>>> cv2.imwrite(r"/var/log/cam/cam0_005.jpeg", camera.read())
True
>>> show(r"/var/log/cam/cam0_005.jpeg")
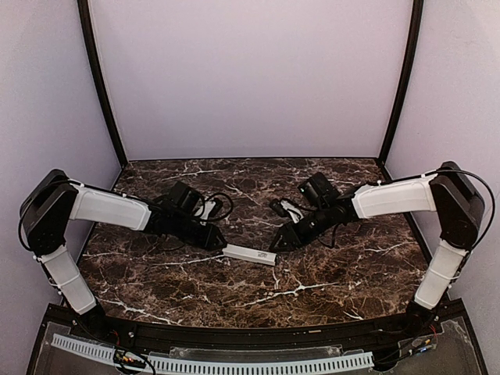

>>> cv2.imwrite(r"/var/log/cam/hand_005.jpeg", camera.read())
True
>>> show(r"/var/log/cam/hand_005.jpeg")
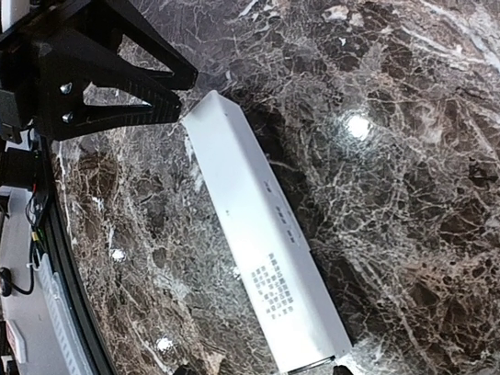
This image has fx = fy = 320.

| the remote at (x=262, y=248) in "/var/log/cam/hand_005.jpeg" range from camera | 0.139 meters |
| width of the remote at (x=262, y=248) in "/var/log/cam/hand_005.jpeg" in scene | 0.034 meters |
